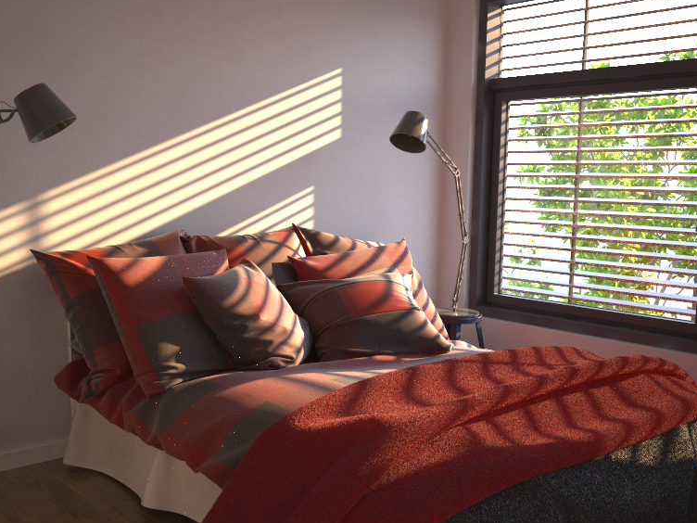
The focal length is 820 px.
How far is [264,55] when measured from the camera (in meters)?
4.25

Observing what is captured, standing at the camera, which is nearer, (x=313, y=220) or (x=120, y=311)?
(x=120, y=311)

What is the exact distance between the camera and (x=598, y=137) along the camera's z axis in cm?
466

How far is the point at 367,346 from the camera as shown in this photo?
3.47 m

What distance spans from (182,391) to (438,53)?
117 inches

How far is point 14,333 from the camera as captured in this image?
3490 millimetres

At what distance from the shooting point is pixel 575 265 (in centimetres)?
480

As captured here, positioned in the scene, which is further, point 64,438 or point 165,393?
point 64,438

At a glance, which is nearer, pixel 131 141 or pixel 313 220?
pixel 131 141

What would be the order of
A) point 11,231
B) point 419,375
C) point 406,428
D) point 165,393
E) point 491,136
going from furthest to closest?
point 491,136
point 11,231
point 165,393
point 419,375
point 406,428

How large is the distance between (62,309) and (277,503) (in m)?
1.79

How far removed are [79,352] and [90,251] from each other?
1.56 feet

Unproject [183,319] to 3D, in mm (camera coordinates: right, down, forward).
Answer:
(-658, 230, 3231)

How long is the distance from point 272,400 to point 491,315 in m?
2.58

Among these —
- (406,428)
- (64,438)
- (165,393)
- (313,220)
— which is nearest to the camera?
(406,428)

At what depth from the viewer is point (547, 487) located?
7.51 ft

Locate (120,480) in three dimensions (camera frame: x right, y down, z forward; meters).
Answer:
(-0.95, 0.92, 3.35)

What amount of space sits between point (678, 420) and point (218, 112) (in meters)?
2.53

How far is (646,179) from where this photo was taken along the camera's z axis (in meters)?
4.46

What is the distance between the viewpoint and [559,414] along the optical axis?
2.69m

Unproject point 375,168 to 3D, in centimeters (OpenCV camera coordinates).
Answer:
(16, -54, 485)

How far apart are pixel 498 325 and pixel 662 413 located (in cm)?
221

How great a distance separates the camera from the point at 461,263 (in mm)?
4831
